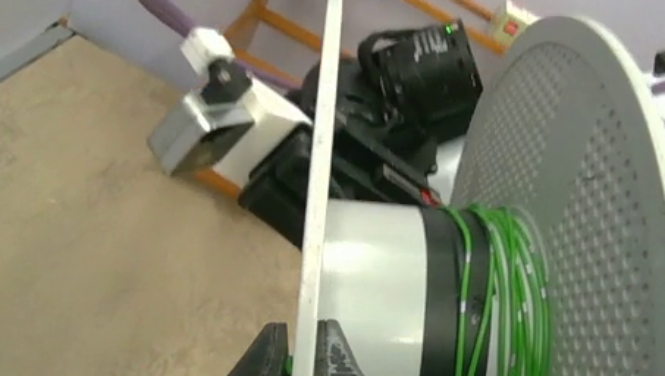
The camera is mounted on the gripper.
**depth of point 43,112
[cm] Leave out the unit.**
73.2

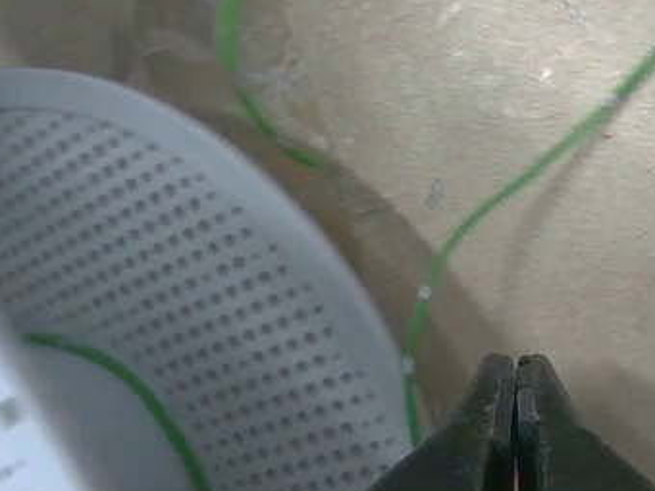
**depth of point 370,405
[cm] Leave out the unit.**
17.1

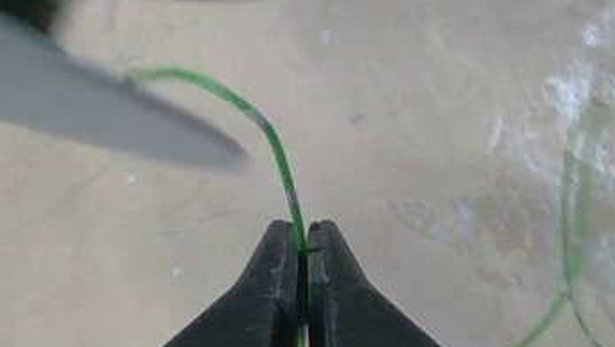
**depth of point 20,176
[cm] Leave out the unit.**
53.4

